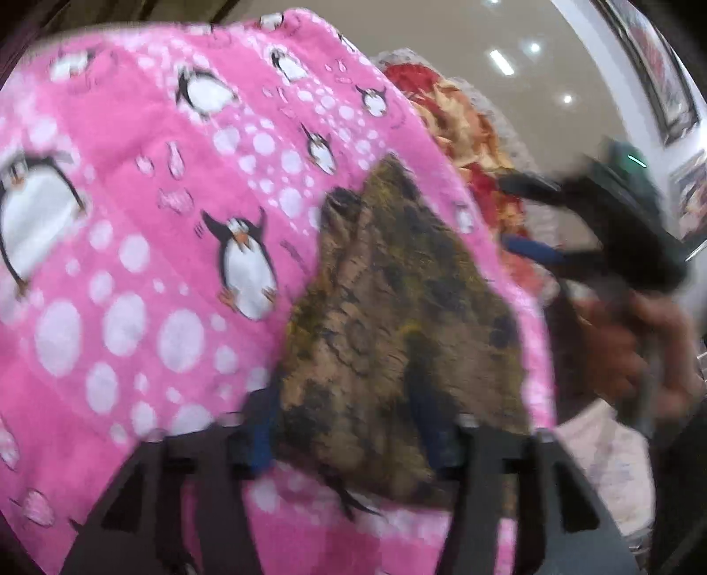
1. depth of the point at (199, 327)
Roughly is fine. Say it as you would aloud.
nine centimetres
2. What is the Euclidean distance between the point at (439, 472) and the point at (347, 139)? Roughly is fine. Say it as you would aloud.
twenty-eight centimetres
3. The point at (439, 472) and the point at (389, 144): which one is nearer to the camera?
the point at (439, 472)
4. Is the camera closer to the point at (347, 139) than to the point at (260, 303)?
no
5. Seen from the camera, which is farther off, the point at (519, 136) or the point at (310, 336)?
the point at (519, 136)
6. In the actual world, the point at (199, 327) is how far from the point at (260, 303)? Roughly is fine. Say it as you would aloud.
three centimetres
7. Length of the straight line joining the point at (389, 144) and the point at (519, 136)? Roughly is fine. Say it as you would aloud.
one hundred two centimetres
